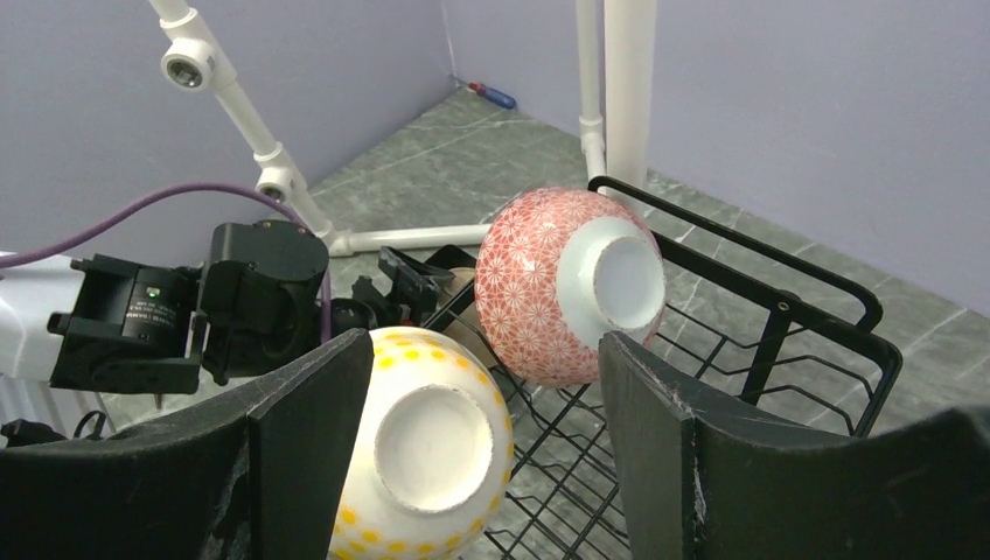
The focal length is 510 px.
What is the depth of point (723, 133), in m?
0.600
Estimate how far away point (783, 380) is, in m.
0.492
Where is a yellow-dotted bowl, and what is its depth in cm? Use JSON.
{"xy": [431, 461], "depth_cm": 21.5}
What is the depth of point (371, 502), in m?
0.205
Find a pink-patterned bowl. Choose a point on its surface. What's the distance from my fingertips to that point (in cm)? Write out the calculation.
Where the fingertips would meet: pixel (484, 341), depth ≈ 14.9 cm
Pink-patterned bowl: pixel (569, 282), depth ≈ 24.5 cm
Forward = object depth − fingertip depth = 24.5 − 14.9 = 9.6 cm
Right of the fingertips ≈ 3.7 cm
Down from the fingertips ≈ -1.6 cm
Distance = √(forward² + right² + down²) = √(9.6² + 3.7² + (-1.6)²) = 10.4 cm
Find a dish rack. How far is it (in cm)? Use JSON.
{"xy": [558, 519], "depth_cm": 43.0}
